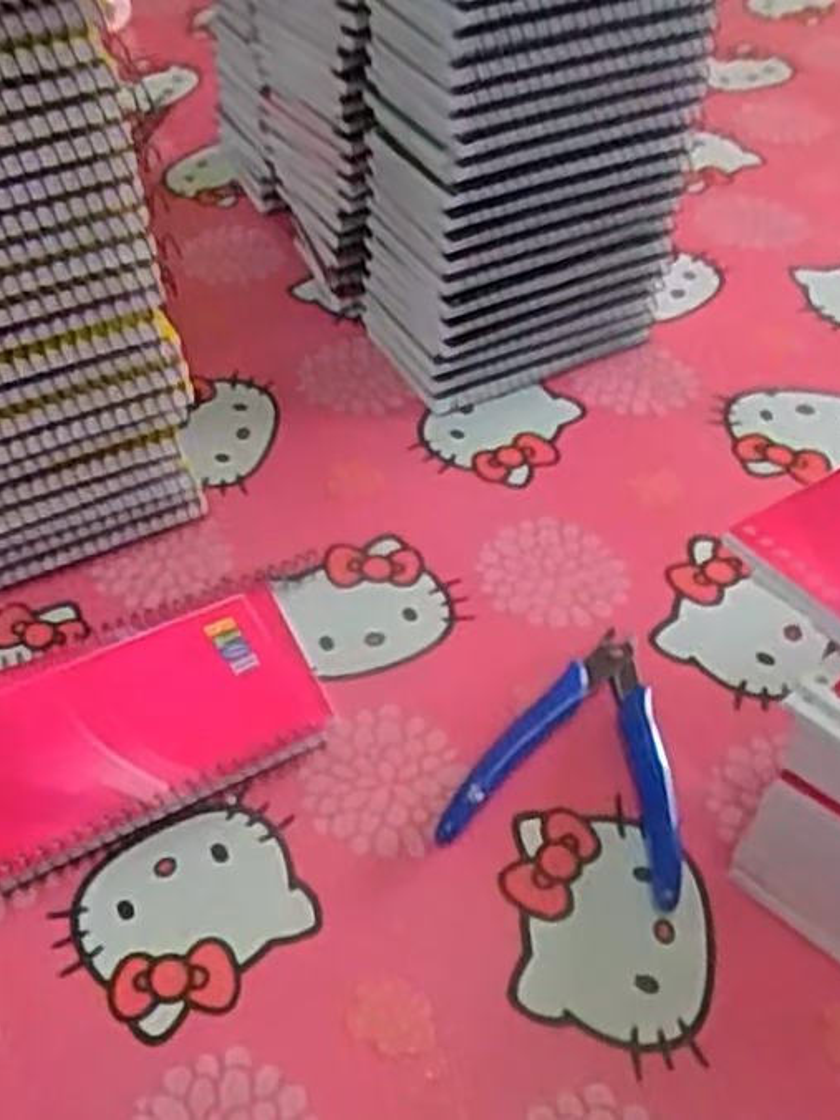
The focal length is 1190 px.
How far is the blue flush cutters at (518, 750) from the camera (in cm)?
45.1
